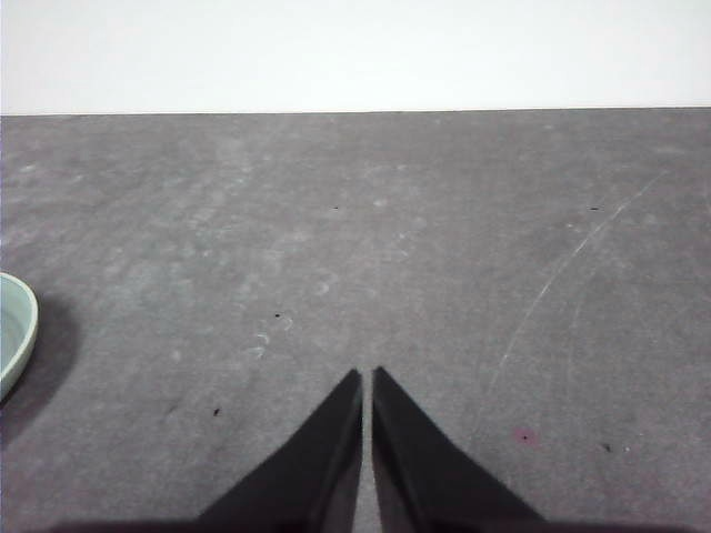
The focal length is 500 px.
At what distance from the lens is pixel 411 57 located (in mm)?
650

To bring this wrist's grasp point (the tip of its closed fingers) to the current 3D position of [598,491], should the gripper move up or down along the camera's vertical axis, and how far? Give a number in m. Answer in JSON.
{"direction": "down", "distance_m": 0.071}

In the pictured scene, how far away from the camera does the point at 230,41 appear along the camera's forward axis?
65.5 cm

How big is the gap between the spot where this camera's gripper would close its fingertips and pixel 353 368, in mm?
171

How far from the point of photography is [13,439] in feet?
0.847

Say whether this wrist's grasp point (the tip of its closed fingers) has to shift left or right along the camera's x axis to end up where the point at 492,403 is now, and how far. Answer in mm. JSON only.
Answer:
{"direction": "right", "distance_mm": 67}

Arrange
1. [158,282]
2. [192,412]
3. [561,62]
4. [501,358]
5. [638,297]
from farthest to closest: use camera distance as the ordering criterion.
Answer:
[561,62]
[158,282]
[638,297]
[501,358]
[192,412]

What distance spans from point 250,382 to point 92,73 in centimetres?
60.7

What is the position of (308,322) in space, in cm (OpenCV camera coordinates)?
(-3.7, 3.8, 32.8)

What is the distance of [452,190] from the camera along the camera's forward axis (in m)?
0.484

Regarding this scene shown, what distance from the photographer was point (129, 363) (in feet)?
0.990

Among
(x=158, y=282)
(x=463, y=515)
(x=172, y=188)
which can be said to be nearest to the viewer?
(x=463, y=515)

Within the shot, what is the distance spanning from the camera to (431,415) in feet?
0.857

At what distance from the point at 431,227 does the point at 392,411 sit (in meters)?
0.340

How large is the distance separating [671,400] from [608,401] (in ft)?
0.108

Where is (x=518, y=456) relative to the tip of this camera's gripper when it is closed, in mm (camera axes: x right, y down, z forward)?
(72, 62, 117)

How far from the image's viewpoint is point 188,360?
0.990ft

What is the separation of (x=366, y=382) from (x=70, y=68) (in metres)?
0.664

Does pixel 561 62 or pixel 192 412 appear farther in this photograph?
pixel 561 62

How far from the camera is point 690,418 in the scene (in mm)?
254

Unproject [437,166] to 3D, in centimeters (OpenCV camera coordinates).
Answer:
(7.8, -10.6, 53.5)

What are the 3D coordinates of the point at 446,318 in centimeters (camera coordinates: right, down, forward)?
(5.3, 3.5, 32.6)

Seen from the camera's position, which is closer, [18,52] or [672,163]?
[672,163]

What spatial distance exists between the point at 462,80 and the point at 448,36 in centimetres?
5.9

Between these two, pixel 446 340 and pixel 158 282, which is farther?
pixel 158 282

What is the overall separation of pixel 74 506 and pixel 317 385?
4.90 inches

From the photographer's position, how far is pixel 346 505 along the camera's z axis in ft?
0.311
